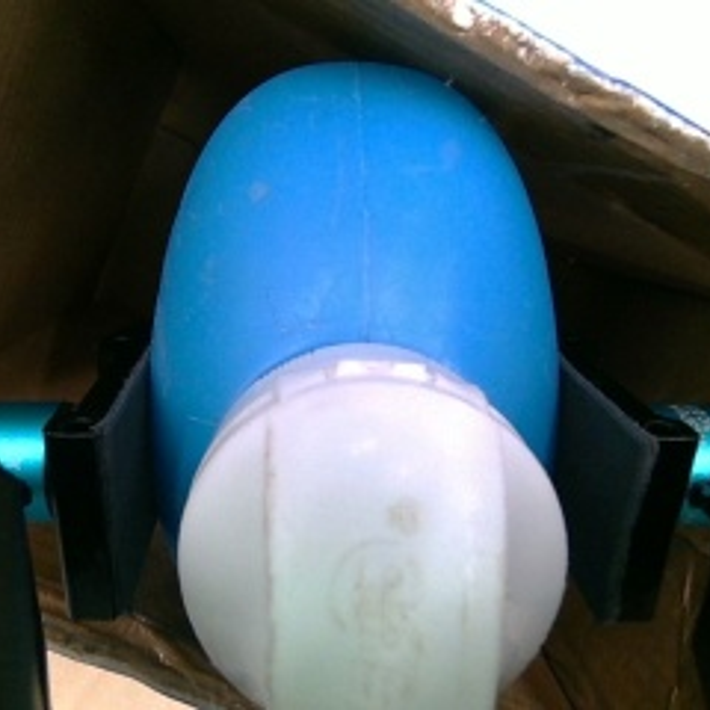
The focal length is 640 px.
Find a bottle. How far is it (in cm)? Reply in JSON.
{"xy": [329, 291], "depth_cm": 7.6}
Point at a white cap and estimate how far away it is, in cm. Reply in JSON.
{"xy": [374, 539], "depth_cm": 5.5}
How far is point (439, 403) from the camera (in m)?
0.060
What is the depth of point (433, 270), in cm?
7.7
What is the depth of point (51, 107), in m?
0.130
